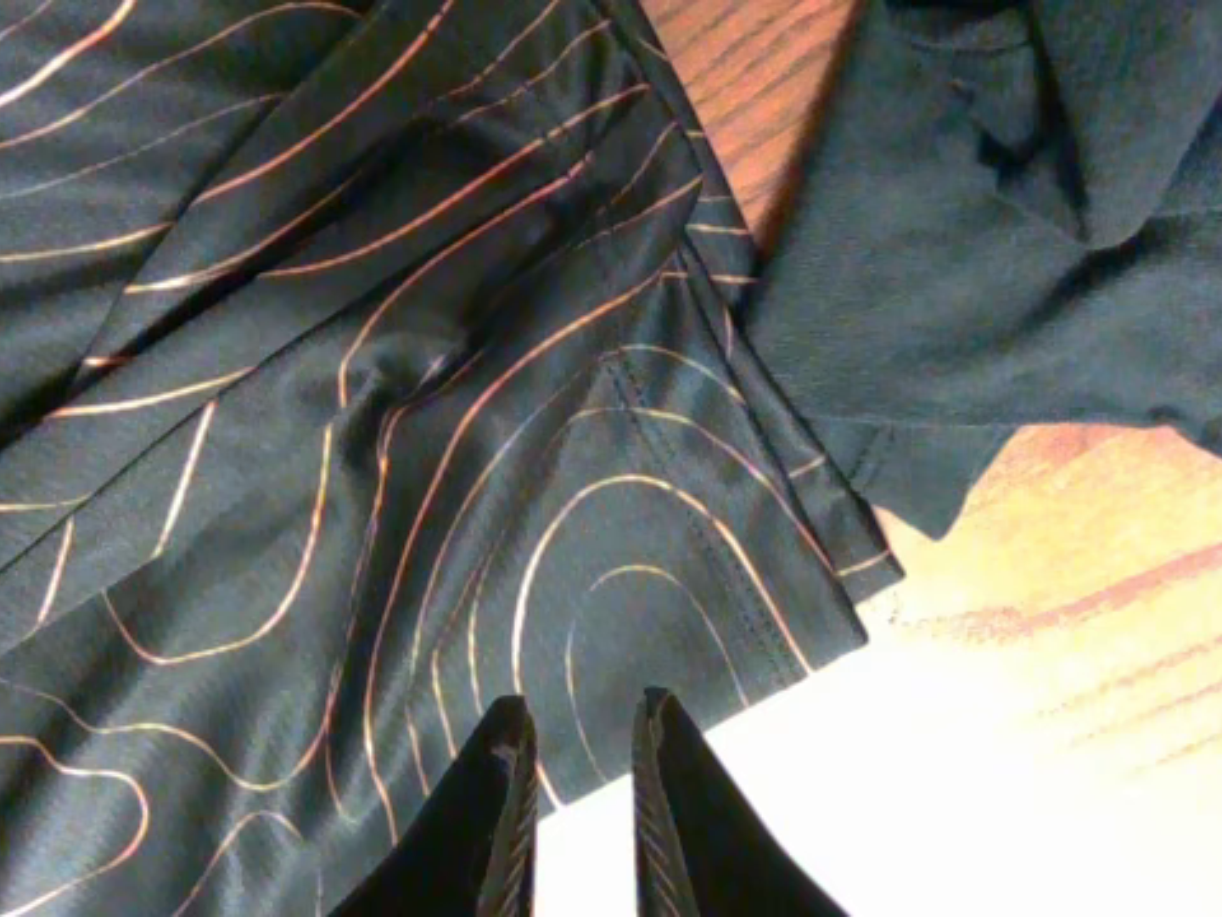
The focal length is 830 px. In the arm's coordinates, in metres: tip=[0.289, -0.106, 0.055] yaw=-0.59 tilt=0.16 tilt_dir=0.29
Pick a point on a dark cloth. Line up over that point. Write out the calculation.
Dark cloth: at (945, 317)
Spot straight below the gripper: (543, 535)
Error right in the picture ≈ 0.072 m
Error up in the picture ≈ 0.042 m
Picture right, in the arm's axes = (cos(yaw), sin(yaw)) = (cos(-0.59), sin(-0.59)) = (0.831, -0.556)
Picture up, in the arm's axes = (-sin(yaw), cos(yaw)) = (0.556, 0.831)
Move = error right * picture right + error up * picture up = 0.072 * (0.831, -0.556) + 0.042 * (0.556, 0.831) = (0.083, -0.005) m
New position = tip + move = (0.289, -0.106) + (0.083, -0.005) = (0.372, -0.111) m
Length of the move = sqrt(0.083^2 + (-0.005)^2) = 0.083 m
Lined up already (within 0.02 m)? 0.083 >= 0.02, so no
